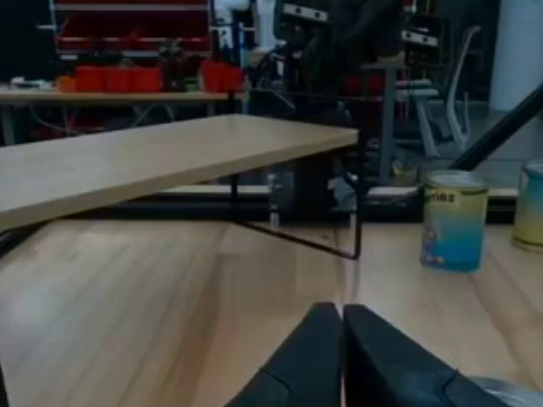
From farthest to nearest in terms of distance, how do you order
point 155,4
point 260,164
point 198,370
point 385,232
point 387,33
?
point 155,4, point 385,232, point 387,33, point 260,164, point 198,370

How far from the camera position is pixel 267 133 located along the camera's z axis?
22.91 inches

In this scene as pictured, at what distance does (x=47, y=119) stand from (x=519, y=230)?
132.42 inches

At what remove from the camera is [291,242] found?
689mm

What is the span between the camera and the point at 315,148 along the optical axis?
538 millimetres

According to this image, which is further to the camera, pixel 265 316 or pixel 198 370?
pixel 265 316

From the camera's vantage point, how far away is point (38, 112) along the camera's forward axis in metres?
3.507

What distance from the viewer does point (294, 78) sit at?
689 mm

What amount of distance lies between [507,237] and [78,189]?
53.4 centimetres

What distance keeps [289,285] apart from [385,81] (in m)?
2.432

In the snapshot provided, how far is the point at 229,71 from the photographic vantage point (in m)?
2.950

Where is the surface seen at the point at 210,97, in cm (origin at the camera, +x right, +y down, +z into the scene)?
(-30.5, -53.7, 288.7)

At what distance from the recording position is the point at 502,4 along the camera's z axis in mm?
3797

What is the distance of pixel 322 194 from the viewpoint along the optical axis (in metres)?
0.751

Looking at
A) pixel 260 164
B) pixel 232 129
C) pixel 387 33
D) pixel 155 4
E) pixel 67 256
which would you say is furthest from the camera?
pixel 155 4

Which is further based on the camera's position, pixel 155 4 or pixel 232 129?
pixel 155 4

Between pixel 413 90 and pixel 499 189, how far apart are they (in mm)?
2591

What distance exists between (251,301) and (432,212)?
0.733 feet

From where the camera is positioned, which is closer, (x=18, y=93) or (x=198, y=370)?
(x=198, y=370)

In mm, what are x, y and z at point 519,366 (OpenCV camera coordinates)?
(196, 129, 420)

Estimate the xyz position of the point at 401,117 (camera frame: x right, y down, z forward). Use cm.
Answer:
(78.9, -51.6, 337.0)

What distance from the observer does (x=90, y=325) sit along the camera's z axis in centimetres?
49.5

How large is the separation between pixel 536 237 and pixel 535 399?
467 mm
